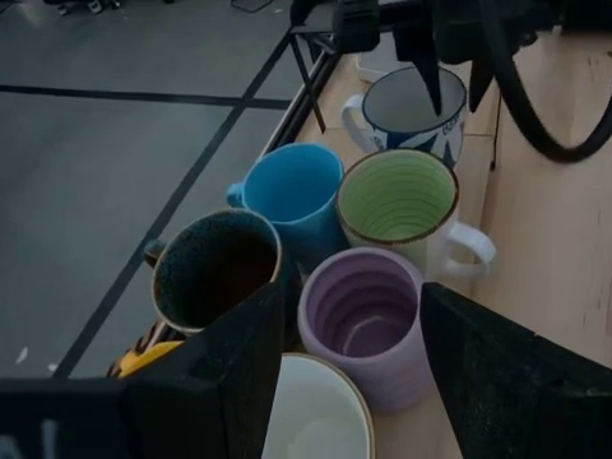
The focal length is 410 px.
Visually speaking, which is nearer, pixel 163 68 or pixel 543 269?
pixel 543 269

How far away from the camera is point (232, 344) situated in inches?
2.79

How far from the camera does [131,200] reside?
2.052 meters

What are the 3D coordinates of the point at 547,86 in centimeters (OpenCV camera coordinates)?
(31.1, -18.5, 51.7)

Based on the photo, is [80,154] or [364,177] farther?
[80,154]

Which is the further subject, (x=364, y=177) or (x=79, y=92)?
(x=79, y=92)

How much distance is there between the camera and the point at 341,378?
21.4 cm

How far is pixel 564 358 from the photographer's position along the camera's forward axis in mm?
64

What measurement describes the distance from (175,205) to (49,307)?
0.679 meters

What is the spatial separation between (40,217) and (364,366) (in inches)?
94.28

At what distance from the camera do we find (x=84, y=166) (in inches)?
91.63

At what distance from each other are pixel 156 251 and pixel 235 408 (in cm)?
28.0

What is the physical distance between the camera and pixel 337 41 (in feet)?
0.949

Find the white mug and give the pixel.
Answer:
(318, 411)

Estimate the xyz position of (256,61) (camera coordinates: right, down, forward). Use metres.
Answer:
(-0.294, -1.009, 2.500)

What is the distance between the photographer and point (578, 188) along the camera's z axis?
421mm

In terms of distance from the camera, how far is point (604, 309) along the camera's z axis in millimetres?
347

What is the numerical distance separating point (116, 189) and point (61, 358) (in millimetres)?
875
